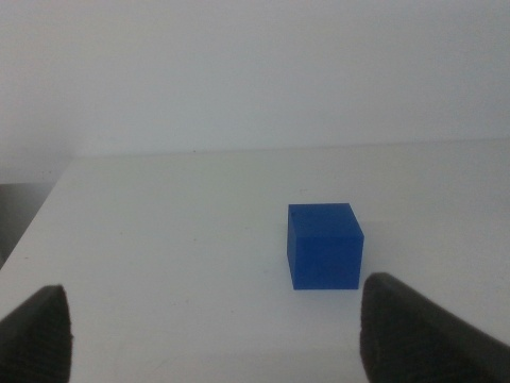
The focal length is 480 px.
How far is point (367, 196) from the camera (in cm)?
52.0
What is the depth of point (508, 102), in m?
0.61
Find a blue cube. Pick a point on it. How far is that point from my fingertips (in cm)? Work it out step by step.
Where the fingertips would meet: at (219, 317), depth ≈ 11.9 cm
Blue cube: at (324, 246), depth ≈ 36.6 cm
Ahead = object depth - fingertip depth = 36.6 - 11.9 = 24.7 cm
Right of the fingertips ≈ 8.8 cm
Down from the fingertips ≈ 1.0 cm
Total distance = √(ahead² + right² + down²) = √(24.7² + 8.8² + 1.0²) = 26.2 cm
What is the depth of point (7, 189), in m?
0.69
